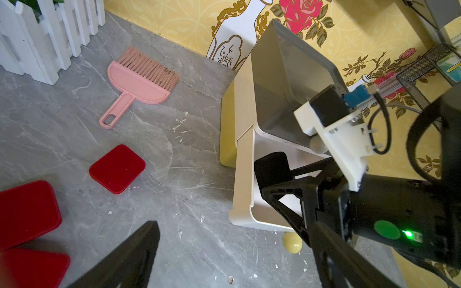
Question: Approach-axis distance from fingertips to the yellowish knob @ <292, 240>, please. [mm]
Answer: 89 mm

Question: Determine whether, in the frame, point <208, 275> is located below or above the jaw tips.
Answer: below

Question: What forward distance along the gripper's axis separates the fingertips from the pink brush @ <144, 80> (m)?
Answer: 0.303 m

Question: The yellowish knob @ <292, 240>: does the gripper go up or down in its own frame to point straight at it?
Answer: down

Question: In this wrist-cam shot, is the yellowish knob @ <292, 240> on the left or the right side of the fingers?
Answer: right

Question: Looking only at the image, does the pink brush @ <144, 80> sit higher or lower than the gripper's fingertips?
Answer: higher

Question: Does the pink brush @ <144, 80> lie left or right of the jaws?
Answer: left

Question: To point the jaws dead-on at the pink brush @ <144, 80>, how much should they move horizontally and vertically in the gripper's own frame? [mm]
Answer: left 189 mm; up 38 mm

